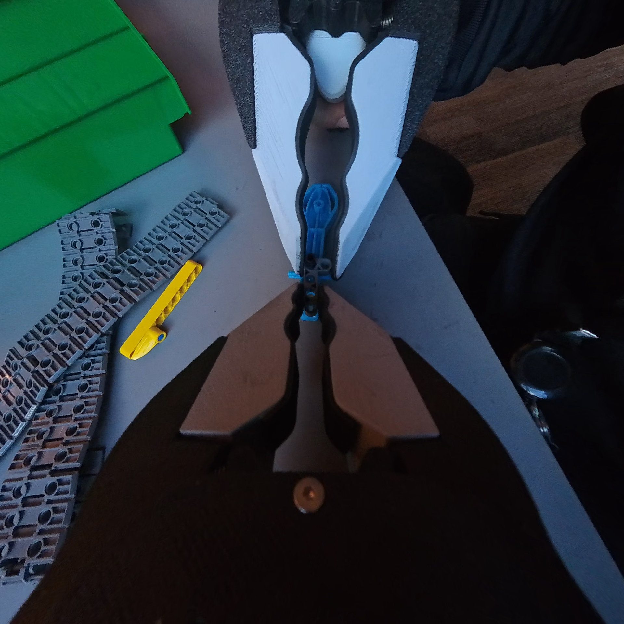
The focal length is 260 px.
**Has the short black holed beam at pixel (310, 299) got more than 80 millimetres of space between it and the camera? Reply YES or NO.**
YES

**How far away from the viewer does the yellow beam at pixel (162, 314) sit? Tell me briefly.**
Estimated at 165 millimetres.

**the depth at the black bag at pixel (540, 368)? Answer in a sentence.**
It's about 141 millimetres away.

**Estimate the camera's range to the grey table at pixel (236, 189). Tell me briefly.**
Approximately 198 millimetres.

